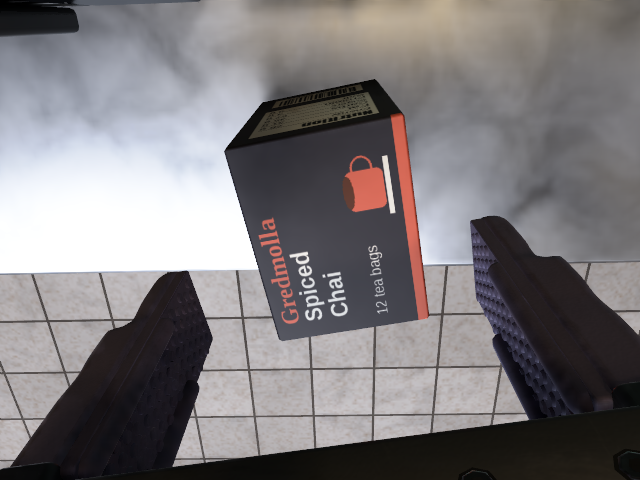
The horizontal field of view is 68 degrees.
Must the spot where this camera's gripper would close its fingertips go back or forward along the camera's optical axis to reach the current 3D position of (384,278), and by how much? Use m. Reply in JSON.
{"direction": "forward", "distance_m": 0.039}

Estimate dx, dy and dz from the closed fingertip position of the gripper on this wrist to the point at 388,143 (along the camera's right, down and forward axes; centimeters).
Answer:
(2.0, -4.8, 1.6)

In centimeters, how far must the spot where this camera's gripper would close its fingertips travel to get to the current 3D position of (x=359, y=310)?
5.0

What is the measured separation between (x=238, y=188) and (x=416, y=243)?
0.072 m

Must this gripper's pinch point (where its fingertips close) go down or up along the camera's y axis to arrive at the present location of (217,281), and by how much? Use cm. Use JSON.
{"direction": "down", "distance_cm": 10.7}

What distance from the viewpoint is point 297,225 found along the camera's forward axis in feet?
0.600

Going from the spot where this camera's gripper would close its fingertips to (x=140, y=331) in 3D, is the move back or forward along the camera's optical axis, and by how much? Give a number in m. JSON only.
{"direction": "back", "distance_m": 0.031}

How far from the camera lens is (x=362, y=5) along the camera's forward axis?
9.61 inches

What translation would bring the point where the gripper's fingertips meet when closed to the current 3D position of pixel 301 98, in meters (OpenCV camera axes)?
(-0.014, -0.088, 0.094)

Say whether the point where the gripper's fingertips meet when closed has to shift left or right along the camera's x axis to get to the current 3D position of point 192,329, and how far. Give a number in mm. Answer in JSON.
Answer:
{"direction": "left", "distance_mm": 43}

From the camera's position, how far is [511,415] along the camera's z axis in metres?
1.575

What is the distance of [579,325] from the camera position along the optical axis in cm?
8.9

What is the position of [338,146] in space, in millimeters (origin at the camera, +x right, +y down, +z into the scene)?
(7, -34, 169)

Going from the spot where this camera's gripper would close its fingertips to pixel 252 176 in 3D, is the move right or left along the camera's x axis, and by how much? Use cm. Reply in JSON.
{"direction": "left", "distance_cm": 2.9}

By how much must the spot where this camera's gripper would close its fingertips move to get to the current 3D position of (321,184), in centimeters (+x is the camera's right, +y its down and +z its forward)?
(-0.4, -3.5, 2.3)

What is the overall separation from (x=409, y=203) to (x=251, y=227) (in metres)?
0.061

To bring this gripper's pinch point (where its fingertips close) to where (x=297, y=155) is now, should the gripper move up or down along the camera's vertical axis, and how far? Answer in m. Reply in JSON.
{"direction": "up", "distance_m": 0.045}

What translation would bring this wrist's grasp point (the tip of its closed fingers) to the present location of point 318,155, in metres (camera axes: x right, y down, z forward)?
(-0.005, -0.045, 0.018)

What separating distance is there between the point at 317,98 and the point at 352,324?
0.371 ft

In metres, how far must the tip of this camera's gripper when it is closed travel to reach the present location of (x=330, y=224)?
0.036
